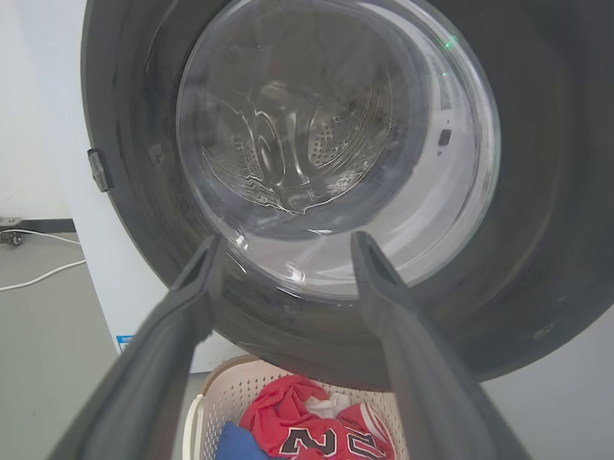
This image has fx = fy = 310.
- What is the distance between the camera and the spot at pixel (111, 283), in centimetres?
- 45.5 cm
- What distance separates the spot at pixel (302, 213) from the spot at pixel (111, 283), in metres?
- 0.300 m
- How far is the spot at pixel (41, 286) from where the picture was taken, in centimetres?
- 80.4 cm
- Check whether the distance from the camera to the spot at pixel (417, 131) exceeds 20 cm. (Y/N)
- Y
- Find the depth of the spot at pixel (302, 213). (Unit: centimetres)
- 48.3 cm
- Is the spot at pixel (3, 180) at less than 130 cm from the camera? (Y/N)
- Y
